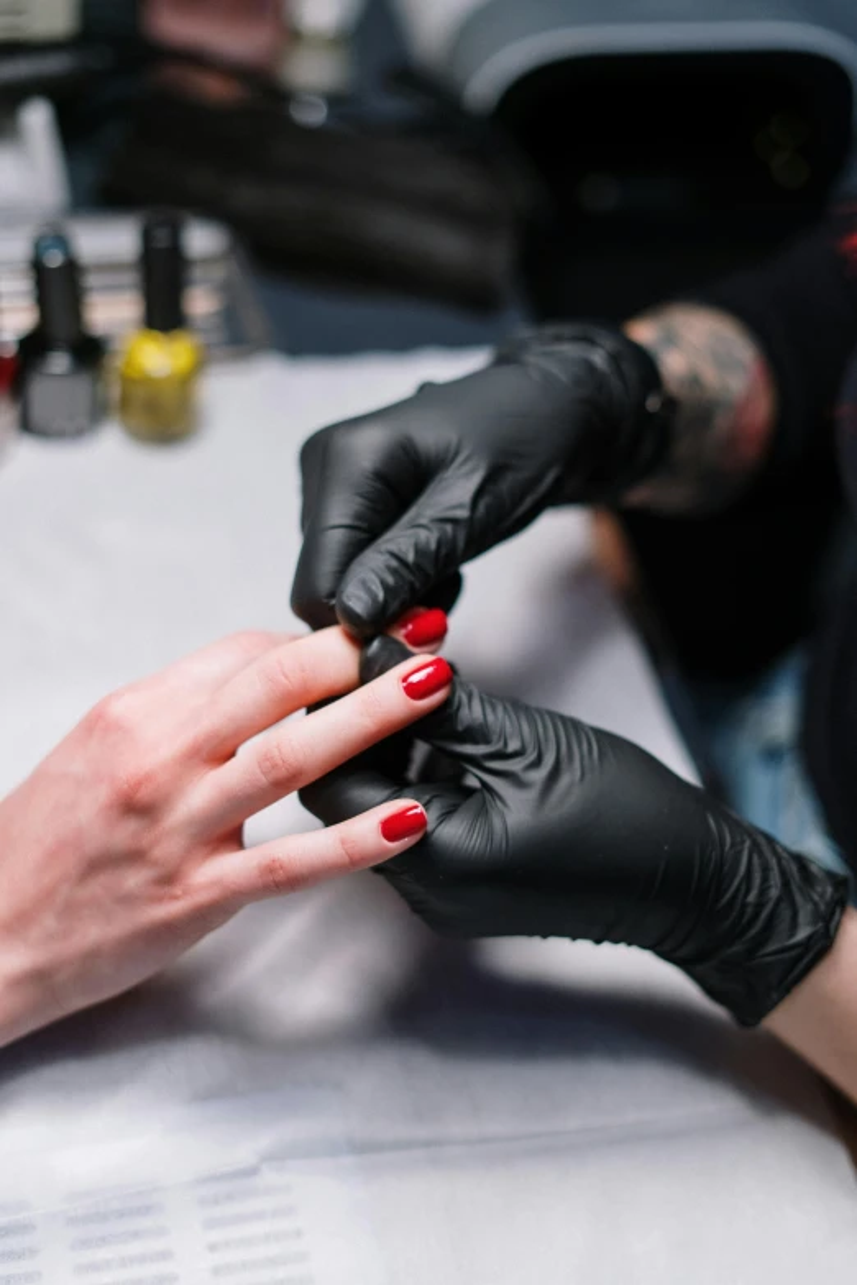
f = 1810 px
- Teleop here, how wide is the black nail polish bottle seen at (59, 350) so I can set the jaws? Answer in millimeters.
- Around 30mm.
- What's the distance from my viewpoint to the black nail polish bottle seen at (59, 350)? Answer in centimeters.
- Around 65.5cm.
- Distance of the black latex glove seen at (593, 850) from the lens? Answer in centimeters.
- Around 51.7cm.
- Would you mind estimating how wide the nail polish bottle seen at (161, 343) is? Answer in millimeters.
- Around 28mm.
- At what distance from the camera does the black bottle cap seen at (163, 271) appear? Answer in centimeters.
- Around 65.7cm.
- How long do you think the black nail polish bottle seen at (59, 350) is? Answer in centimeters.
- Around 7.4cm.
